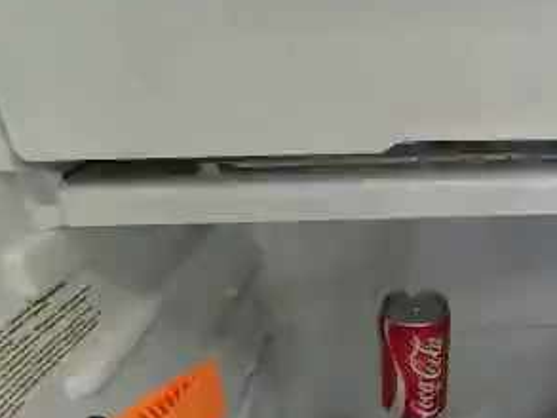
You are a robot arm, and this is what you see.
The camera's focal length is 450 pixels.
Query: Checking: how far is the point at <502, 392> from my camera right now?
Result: 0.480 metres
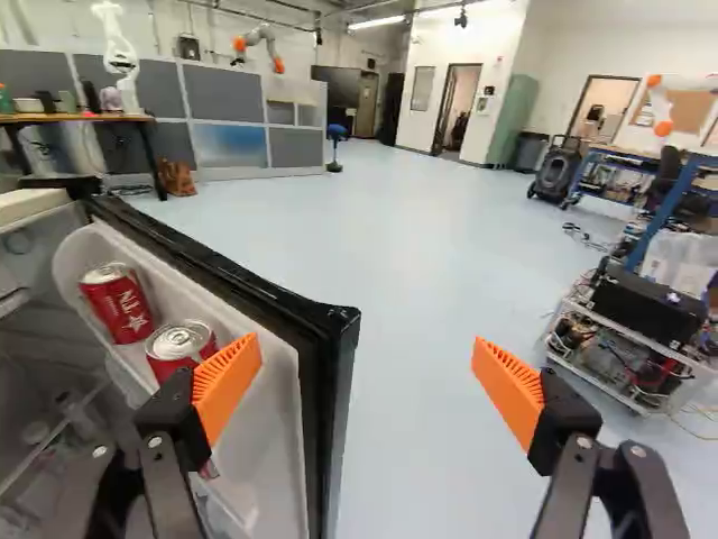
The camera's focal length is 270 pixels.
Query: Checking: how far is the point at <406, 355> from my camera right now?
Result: 1.238 metres
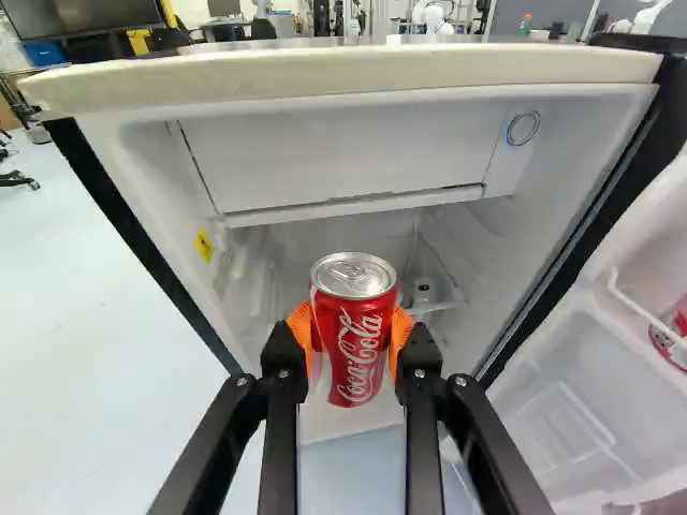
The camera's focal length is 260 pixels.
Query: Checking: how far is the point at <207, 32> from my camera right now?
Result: 5.399 metres
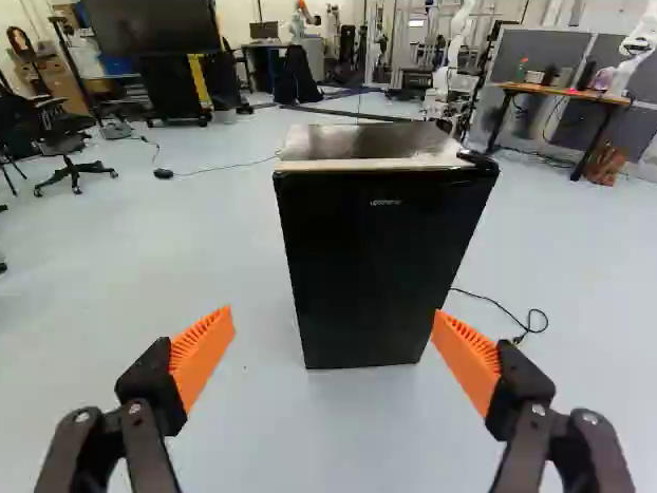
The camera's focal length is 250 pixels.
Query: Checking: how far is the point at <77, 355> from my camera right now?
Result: 1.065 metres
